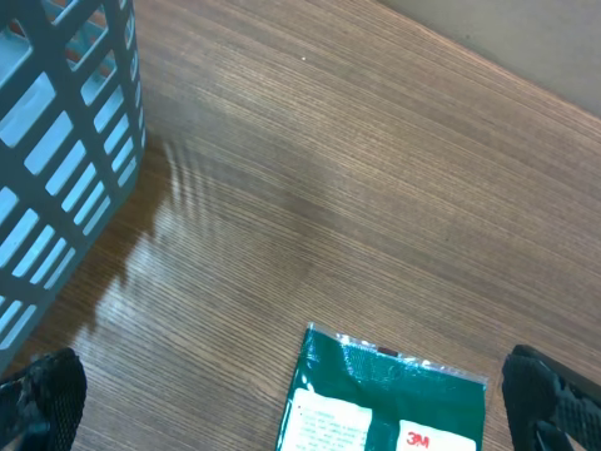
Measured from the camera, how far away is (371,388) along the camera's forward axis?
10.92 inches

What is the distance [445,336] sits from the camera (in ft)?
1.010

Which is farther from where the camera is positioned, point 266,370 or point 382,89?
point 382,89

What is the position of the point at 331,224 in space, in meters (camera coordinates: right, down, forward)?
(0.024, 0.000, 0.325)

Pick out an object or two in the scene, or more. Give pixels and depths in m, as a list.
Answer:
- brown wooden table (396, 164): 0.354 m
- grey plastic lattice basket (9, 150): 0.140 m

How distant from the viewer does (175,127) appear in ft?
1.093

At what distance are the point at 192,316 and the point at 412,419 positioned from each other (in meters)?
0.165

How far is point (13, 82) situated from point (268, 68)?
0.267 metres

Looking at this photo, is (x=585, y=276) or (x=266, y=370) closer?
(x=266, y=370)

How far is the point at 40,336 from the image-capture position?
264 mm

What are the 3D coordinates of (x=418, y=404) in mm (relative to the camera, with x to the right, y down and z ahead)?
(81, 123, 278)

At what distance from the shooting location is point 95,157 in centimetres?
20.7

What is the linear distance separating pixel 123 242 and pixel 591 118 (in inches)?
17.89

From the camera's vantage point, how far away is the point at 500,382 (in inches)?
11.90

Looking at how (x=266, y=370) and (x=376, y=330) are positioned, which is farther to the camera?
(x=376, y=330)

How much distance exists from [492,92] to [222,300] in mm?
326

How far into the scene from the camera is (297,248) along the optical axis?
1.027ft

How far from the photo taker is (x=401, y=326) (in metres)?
0.305
